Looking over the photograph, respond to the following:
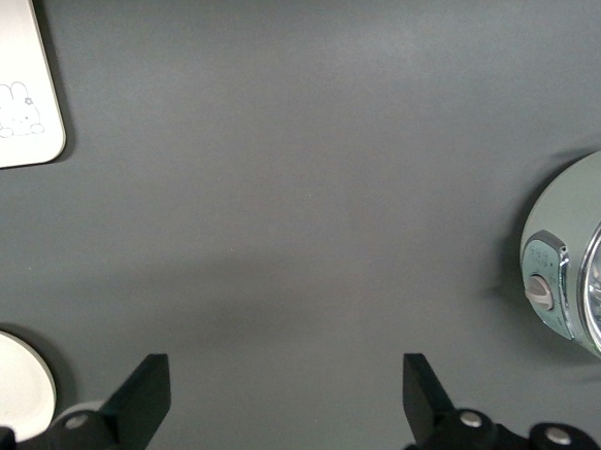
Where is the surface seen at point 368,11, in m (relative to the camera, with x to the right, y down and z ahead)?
(0.078, -0.245, 0.455)

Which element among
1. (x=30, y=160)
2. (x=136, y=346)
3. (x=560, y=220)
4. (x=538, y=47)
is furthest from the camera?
(x=136, y=346)

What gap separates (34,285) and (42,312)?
1.60 inches

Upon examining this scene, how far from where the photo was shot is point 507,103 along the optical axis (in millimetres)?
471

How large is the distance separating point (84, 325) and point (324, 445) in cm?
39.0

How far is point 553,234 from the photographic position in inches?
16.52

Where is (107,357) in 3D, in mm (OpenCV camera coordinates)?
(-277, 191, 572)

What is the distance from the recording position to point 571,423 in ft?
1.850

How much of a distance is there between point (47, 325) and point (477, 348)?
60.4 cm

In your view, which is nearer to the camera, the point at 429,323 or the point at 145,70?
the point at 145,70

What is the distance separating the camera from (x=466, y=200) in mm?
499

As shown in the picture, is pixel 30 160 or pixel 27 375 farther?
pixel 27 375

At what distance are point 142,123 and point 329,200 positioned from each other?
9.87 inches

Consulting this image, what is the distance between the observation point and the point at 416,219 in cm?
50.7

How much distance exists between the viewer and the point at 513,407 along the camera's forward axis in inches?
22.13

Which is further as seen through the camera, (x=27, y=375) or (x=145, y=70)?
(x=27, y=375)

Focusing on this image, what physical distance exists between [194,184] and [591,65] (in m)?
0.495

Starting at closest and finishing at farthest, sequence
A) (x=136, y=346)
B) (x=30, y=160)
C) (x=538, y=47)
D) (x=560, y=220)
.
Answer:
1. (x=560, y=220)
2. (x=538, y=47)
3. (x=30, y=160)
4. (x=136, y=346)

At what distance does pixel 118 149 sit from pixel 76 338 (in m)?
0.279

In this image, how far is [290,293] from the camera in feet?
1.762

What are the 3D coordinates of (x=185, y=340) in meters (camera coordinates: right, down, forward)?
(-0.162, 0.162, 0.560)

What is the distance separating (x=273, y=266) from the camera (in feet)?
1.736

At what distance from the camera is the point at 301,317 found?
1.785ft
